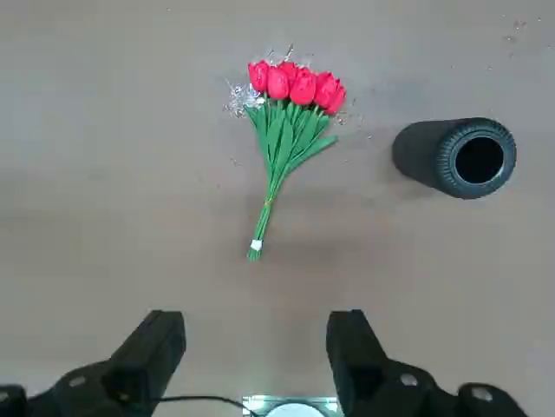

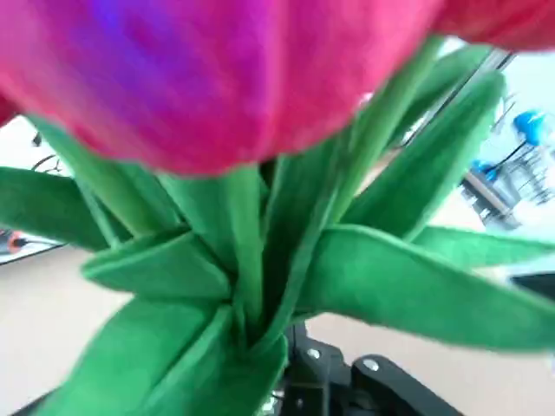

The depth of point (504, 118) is 153.0 centimetres.
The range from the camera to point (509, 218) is 145.6 centimetres.
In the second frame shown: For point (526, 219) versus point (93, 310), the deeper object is point (526, 219).
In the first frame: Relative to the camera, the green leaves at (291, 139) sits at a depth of 55.1 centimetres.
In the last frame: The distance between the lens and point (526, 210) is 148.0 centimetres.
